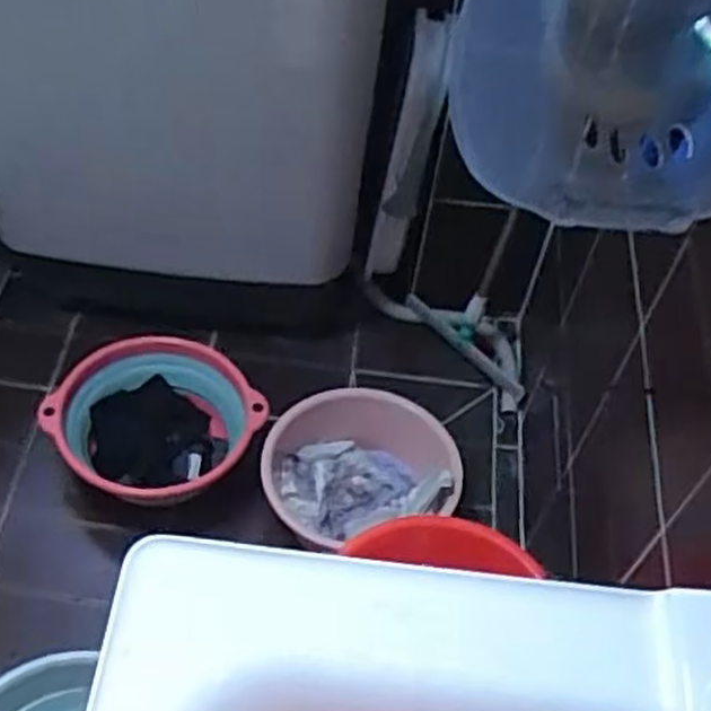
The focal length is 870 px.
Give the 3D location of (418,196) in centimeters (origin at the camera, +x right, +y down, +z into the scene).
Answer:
(11.9, -30.2, 184.9)

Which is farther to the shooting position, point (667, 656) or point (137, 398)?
point (137, 398)

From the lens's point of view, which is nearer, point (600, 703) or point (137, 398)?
point (600, 703)

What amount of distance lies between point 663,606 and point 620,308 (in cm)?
123.9

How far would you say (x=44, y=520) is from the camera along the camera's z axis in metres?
1.608

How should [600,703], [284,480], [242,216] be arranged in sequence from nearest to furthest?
[600,703]
[284,480]
[242,216]

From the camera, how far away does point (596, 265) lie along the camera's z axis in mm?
1735

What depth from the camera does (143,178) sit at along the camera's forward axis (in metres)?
1.784

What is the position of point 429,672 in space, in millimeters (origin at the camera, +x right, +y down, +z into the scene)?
(49, 213, 558)

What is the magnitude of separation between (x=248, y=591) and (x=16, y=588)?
3.461 ft

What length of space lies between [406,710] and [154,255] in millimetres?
1478

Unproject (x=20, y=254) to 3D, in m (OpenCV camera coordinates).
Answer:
(-0.706, -0.201, 1.847)

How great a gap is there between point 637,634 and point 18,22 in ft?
4.568

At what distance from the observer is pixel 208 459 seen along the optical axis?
1.728m

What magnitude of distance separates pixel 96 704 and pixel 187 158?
4.502ft

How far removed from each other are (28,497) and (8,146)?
0.669m

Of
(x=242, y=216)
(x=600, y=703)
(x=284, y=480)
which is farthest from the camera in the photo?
(x=242, y=216)

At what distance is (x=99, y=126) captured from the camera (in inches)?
66.10

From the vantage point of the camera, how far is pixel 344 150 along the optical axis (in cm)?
175.4

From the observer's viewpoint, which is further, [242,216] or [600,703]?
[242,216]

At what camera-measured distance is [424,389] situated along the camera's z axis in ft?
6.348

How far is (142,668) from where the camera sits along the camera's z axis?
55.0 centimetres

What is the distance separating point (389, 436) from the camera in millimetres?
1730
